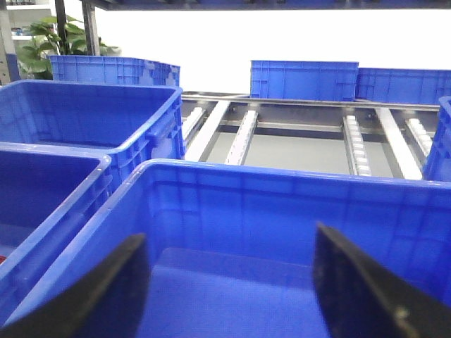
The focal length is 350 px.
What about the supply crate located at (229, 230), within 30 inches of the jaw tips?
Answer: yes
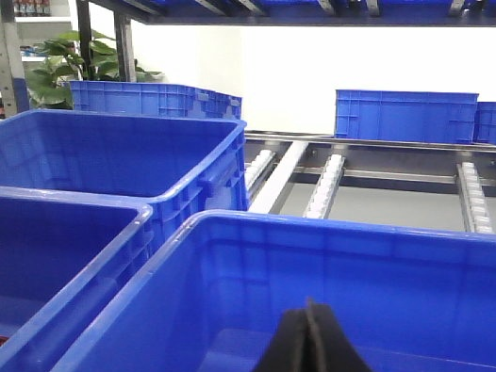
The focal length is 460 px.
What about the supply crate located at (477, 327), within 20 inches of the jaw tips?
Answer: yes
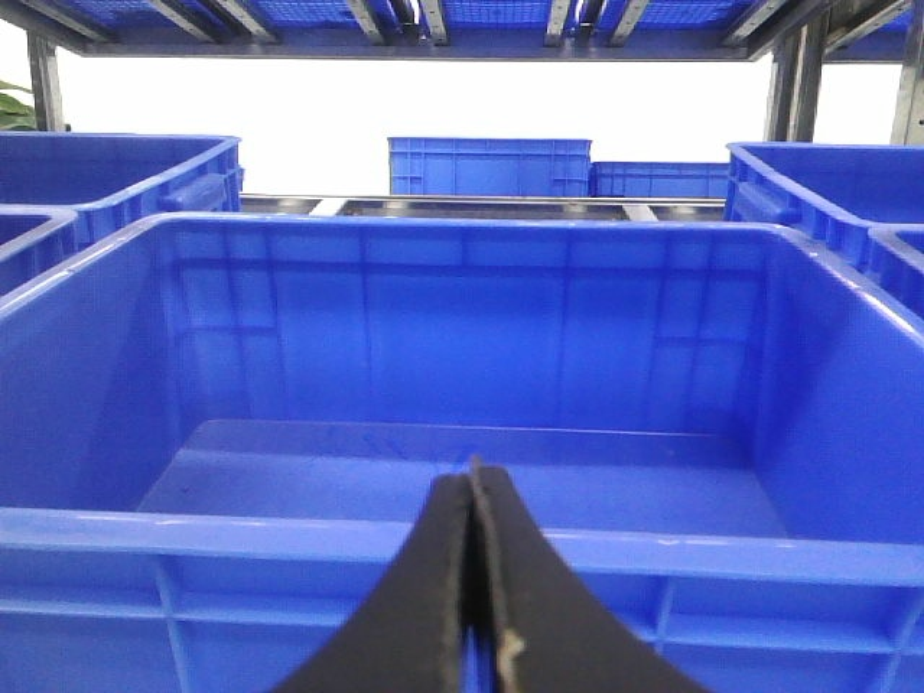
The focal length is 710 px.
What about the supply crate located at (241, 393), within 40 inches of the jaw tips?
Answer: yes
